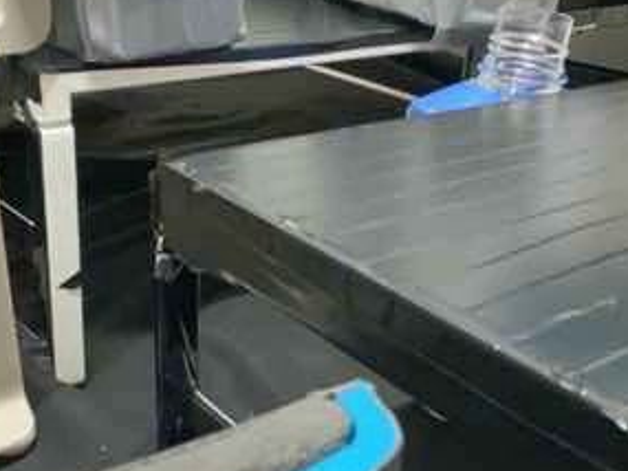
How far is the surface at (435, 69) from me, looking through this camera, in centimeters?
~64.7cm.
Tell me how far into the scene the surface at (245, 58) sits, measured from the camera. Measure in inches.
~18.0in.
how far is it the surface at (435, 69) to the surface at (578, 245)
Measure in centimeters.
~39.9cm.
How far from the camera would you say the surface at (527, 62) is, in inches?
~16.6in.
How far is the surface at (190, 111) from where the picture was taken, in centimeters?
~71.6cm.
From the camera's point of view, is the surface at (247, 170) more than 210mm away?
Yes.
